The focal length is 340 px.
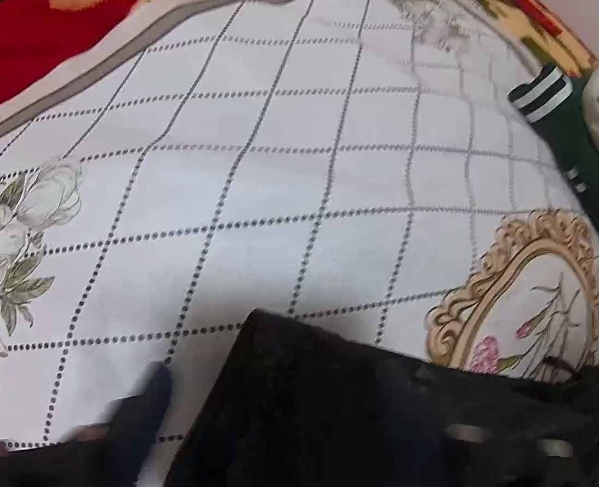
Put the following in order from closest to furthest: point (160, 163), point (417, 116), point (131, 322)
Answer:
point (131, 322) → point (160, 163) → point (417, 116)

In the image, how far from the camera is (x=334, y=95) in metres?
0.230

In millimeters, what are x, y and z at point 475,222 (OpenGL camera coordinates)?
(129, 18, -221)

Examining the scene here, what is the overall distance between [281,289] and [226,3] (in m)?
0.262

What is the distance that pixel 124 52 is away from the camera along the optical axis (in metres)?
0.208

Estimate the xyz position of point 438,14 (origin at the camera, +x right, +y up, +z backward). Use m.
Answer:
(0.183, 0.297, -0.330)

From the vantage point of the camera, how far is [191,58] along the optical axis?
0.215 metres

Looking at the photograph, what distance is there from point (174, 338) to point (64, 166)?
128 millimetres

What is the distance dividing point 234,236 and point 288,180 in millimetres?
48

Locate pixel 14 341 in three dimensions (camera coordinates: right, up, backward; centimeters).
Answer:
(-16.0, -5.2, -13.2)

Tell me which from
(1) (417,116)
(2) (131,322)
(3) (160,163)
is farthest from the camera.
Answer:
(1) (417,116)

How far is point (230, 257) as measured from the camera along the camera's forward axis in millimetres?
173

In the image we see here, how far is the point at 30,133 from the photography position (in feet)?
0.557

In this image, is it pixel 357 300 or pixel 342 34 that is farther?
pixel 342 34

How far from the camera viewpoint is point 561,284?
22.9cm

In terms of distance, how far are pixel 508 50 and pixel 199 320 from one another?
0.515 m

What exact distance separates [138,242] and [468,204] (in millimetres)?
220

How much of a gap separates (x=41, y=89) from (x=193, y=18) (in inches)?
5.45

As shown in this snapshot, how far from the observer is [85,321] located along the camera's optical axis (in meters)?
0.145

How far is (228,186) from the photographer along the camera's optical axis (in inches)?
7.36

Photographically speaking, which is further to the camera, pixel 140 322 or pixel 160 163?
pixel 160 163

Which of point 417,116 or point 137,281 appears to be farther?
point 417,116

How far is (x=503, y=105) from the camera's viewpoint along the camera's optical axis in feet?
0.949
